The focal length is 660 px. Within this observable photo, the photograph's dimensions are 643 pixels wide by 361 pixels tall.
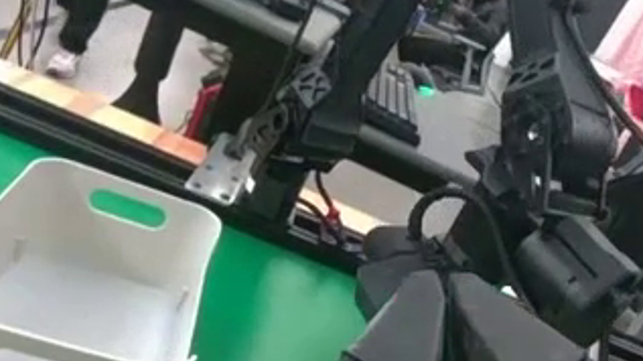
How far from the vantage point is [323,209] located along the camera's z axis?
2.567ft

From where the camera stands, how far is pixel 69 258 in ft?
1.70

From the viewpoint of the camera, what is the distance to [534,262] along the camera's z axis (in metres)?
0.41

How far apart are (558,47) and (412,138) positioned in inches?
22.09

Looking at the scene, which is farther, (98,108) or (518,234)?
(98,108)

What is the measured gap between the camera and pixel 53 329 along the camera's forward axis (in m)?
0.45

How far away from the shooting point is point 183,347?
1.319 ft

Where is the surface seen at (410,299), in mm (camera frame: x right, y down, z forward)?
(13, 17, 92)

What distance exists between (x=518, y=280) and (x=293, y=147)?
11.05 inches

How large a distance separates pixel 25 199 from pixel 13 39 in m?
0.78

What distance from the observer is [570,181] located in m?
0.43

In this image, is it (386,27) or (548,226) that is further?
(386,27)

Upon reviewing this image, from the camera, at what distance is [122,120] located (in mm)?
787

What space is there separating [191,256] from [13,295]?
0.400ft

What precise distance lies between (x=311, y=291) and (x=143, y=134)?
0.944ft

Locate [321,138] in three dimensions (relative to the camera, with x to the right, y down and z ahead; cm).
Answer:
(0.2, -4.0, 64.1)

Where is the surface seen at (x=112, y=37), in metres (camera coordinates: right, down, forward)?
(-1.134, -0.785, 3.739)

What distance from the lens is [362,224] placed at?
0.81 metres

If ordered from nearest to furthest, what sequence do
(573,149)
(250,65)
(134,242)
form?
(573,149)
(134,242)
(250,65)

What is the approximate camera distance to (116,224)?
20.29 inches

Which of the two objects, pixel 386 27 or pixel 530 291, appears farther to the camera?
pixel 386 27

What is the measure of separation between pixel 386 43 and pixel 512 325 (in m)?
0.55

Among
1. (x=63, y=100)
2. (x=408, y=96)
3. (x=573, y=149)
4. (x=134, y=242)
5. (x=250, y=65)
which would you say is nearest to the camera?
(x=573, y=149)
